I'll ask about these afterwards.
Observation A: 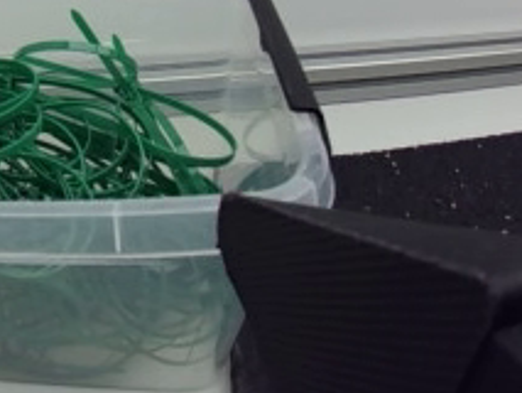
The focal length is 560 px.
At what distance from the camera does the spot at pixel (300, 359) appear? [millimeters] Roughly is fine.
92 millimeters.
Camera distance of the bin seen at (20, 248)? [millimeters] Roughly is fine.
167 millimeters.
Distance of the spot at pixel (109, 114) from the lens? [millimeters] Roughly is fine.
282 millimeters.
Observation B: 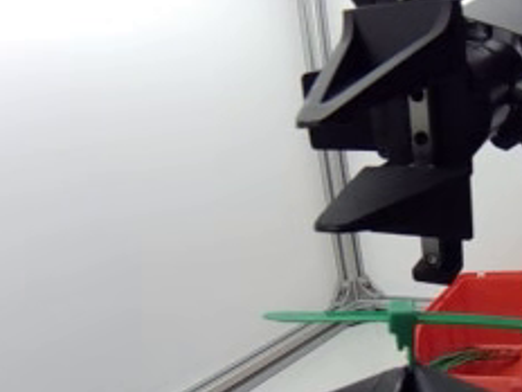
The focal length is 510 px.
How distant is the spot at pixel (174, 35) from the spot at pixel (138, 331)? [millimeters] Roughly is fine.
445 millimeters.
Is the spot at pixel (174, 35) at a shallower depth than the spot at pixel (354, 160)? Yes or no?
Yes.
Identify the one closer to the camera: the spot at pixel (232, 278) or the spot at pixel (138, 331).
The spot at pixel (138, 331).
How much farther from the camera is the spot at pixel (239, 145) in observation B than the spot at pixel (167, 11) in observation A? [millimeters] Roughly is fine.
556 millimeters.
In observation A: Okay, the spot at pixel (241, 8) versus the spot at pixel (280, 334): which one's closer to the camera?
The spot at pixel (280, 334).
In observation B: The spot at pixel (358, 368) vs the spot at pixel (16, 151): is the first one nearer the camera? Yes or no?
No.
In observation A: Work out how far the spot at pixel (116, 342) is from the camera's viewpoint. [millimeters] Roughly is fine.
252 millimeters.
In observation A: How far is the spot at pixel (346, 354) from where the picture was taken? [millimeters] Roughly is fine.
80 millimeters.
